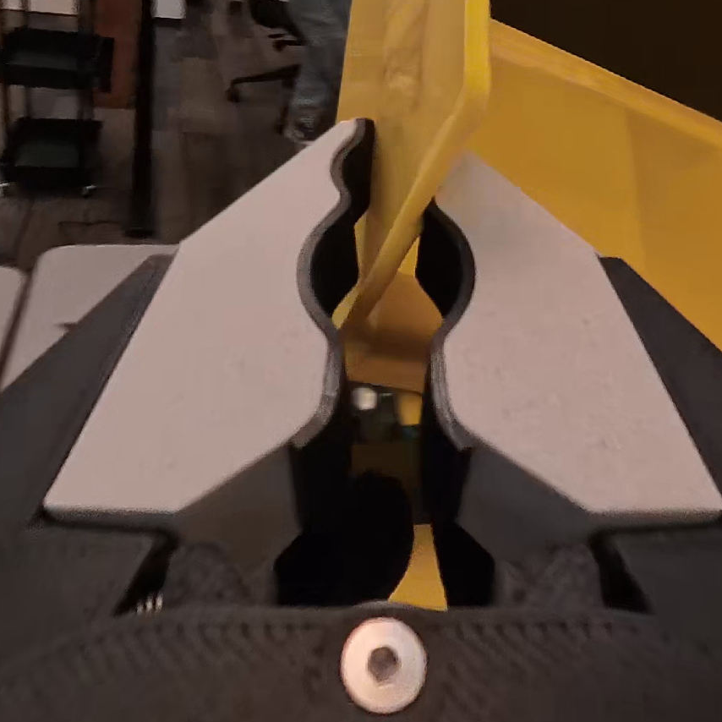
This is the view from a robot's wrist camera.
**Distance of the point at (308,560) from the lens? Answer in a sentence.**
From the lens, the point at (308,560) is about 43.7 cm away.

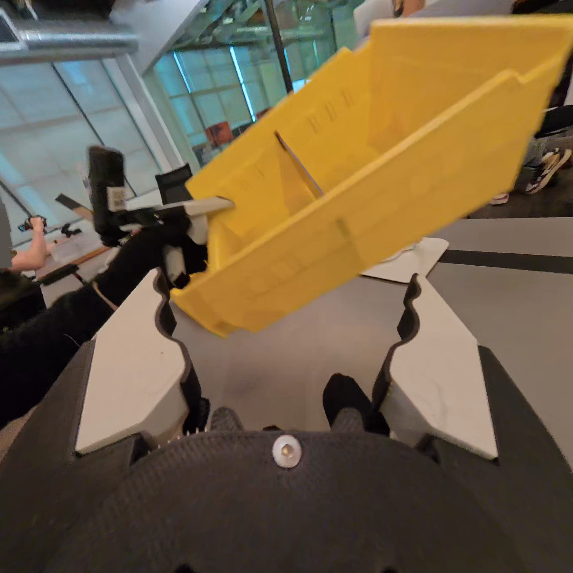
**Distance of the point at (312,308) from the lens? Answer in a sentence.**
From the lens, the point at (312,308) is about 45.7 cm away.

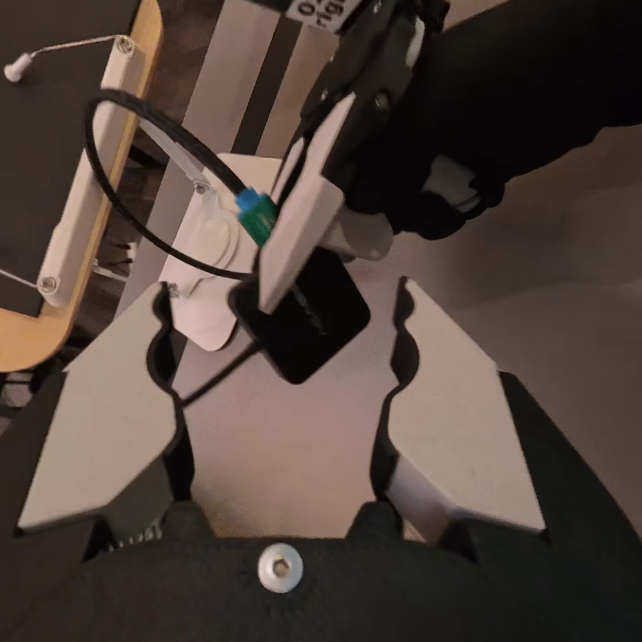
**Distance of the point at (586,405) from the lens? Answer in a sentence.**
From the lens, the point at (586,405) is about 23.0 cm away.

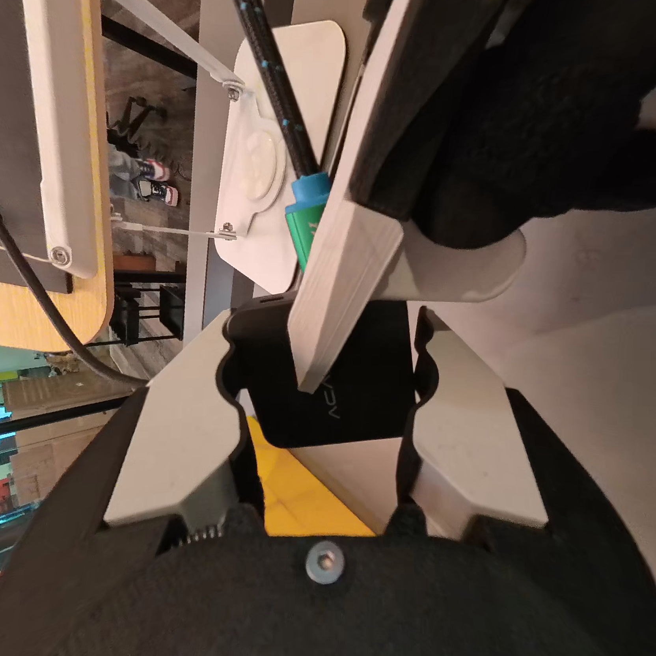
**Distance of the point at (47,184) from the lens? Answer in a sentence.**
From the lens, the point at (47,184) is about 18.7 cm away.

